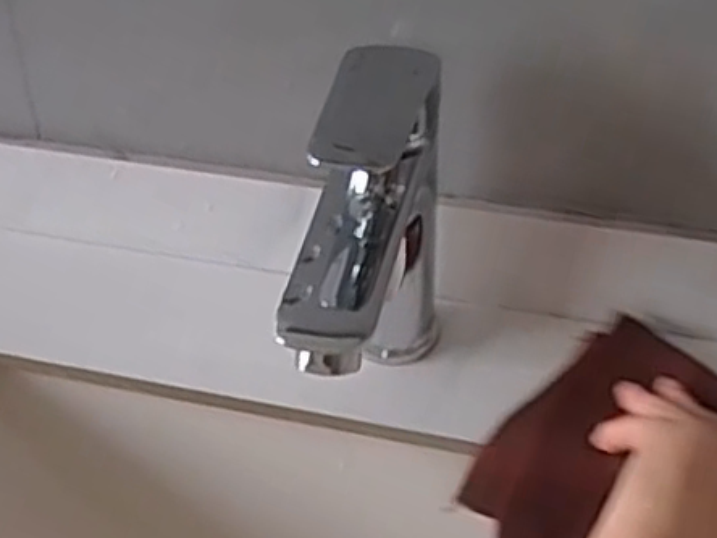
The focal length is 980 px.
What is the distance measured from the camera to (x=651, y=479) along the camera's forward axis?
1.206 feet

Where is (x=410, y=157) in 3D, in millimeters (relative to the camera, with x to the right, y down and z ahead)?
(23, -49, 422)

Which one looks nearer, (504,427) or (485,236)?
(504,427)

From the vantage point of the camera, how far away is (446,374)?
0.49 meters

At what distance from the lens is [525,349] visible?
0.50 meters

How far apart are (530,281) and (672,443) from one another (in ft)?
0.51

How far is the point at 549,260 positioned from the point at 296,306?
0.21 m

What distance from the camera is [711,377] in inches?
18.34

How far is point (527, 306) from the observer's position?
52.1 cm

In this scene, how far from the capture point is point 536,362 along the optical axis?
1.615ft

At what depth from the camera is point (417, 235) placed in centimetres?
46.0

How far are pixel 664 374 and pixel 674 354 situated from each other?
0.01m

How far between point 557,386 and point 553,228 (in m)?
0.09

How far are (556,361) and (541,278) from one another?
4.9 centimetres

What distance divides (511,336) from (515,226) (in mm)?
58

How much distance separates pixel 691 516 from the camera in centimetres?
35.2

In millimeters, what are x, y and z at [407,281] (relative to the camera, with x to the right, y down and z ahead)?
(25, 6, 483)

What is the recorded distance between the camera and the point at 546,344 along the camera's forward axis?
504 mm

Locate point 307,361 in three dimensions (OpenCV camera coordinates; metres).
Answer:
(-0.018, 0.032, 0.351)
